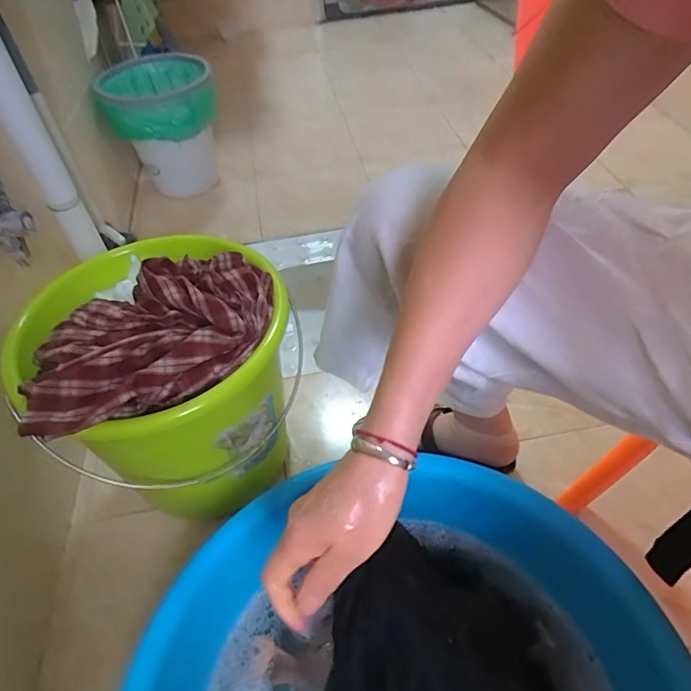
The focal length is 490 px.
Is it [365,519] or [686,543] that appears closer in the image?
[365,519]

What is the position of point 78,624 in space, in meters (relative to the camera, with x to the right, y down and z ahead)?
(-0.345, 0.361, 0.633)

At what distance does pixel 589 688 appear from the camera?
19.52 inches

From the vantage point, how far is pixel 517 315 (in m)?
0.39

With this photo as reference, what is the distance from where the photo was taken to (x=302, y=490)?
21.93 inches

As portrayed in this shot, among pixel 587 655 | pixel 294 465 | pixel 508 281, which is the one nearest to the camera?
pixel 508 281

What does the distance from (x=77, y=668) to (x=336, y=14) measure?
8.437 feet

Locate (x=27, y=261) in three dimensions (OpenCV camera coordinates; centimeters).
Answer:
(-42.9, -11.3, 65.8)

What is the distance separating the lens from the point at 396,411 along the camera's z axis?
319 mm

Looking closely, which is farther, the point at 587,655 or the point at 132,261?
the point at 132,261

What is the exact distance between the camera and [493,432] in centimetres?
64.6

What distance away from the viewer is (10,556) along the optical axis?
0.58 meters

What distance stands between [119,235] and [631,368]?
965 mm

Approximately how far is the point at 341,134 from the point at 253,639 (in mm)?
1299

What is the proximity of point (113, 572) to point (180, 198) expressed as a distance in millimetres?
920

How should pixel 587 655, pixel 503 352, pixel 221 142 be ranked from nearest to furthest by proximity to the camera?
pixel 503 352, pixel 587 655, pixel 221 142

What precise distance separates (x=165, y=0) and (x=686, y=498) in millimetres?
1699

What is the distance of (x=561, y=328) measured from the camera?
38.4 centimetres

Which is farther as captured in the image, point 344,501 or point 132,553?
point 132,553

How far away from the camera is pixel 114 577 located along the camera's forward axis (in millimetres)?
675

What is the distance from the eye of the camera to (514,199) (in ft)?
1.06

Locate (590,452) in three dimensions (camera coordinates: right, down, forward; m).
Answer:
(0.374, 0.163, 0.747)

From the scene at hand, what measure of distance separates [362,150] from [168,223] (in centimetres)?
57.9
